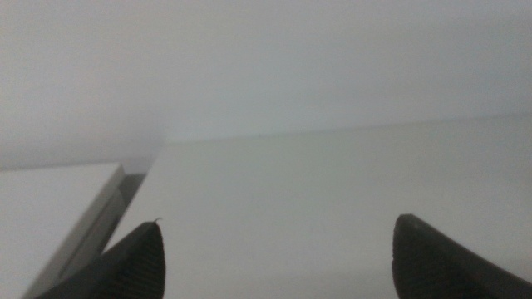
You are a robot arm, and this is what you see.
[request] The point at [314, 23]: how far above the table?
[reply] About 17.8cm
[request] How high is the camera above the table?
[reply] About 28.1cm
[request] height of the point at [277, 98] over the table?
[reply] About 6.3cm
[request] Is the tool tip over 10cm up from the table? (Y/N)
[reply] Y
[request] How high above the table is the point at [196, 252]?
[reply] About 0.0cm
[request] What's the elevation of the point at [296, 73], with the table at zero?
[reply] About 10.3cm
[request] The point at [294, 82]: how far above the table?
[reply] About 8.9cm
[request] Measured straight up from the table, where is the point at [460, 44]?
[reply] About 12.4cm
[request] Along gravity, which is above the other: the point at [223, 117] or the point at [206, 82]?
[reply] The point at [206, 82]
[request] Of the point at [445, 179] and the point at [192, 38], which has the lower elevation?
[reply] The point at [445, 179]
